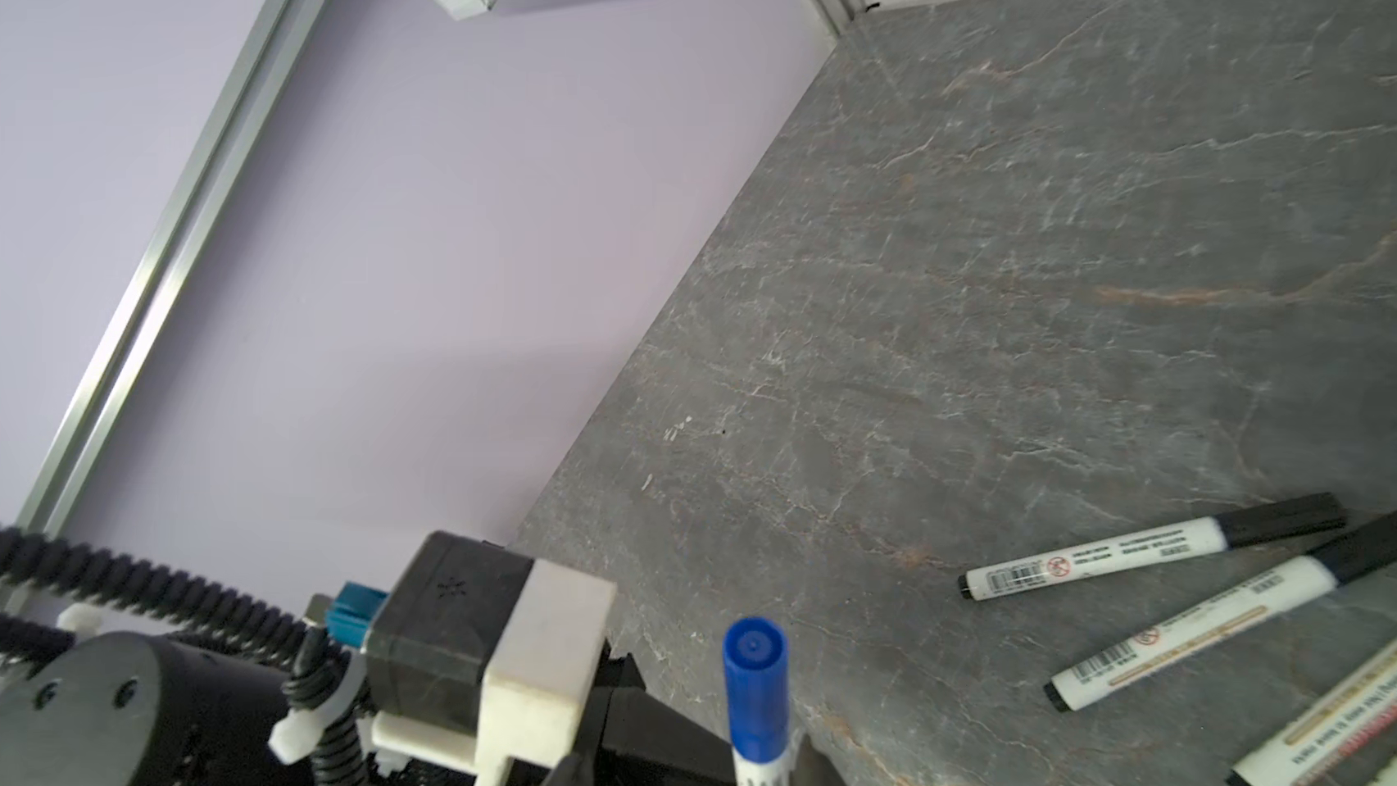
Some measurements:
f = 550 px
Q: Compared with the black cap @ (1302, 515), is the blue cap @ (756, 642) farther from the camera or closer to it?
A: closer
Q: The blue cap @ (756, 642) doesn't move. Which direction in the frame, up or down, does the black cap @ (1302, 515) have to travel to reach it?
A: down
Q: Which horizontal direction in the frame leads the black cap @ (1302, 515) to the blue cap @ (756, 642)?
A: left
